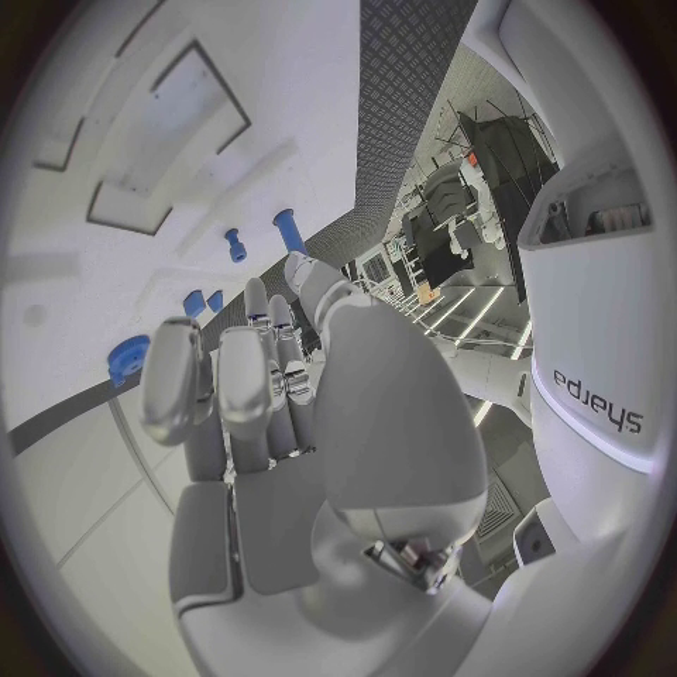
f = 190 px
what is distance of the spot at pixel (303,153) to the camera
In centimeters, please. Use a full sentence.
Relative to the camera, the spot at pixel (303,153) sits at a depth of 11.0 cm.
Give me the range from the camera to the spot at pixel (289,227). In centimeters, please. Use a full sentence.
The spot at pixel (289,227) is at a depth of 15.4 cm.
Distance between the spot at pixel (361,191) and the spot at pixel (368,175) please
In centimeters, please. Use a full sentence.
Measured point to point, the spot at pixel (361,191) and the spot at pixel (368,175) are 2.9 cm apart.
Let me know the depth of the spot at pixel (370,179). In centimeters, please. Use a full sentence.
The spot at pixel (370,179) has a depth from the camera of 20.0 cm.
I'd like the distance from the camera to the spot at pixel (216,267). In centimeters, please. Use a full sentence.
The distance between the lens and the spot at pixel (216,267) is 16.4 cm.
